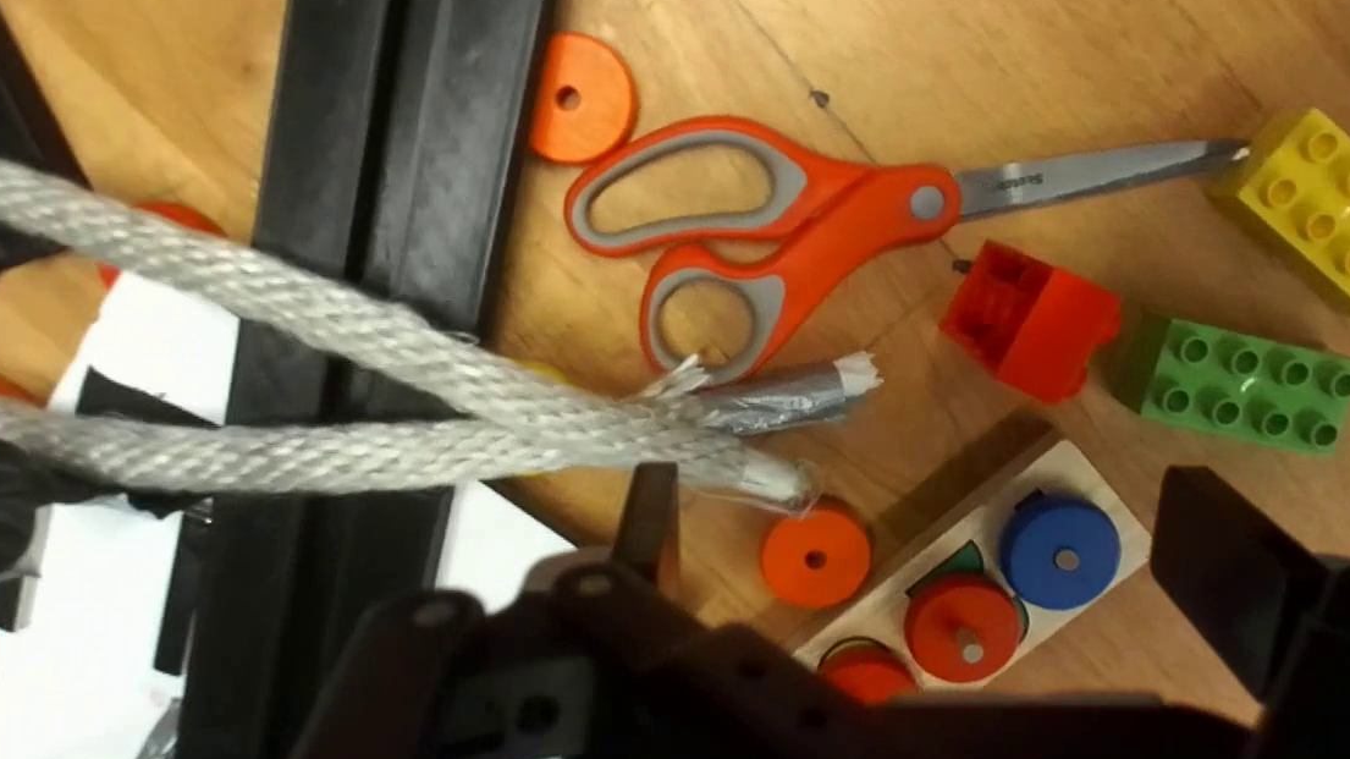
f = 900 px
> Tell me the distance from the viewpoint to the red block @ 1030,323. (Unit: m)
0.222 m
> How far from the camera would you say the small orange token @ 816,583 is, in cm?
29.5 cm
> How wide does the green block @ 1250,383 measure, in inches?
1.2 in
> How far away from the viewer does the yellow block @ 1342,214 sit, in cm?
25.7 cm
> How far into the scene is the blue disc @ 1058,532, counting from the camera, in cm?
27.8 cm
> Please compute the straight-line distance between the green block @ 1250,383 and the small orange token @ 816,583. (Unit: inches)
5.8 in
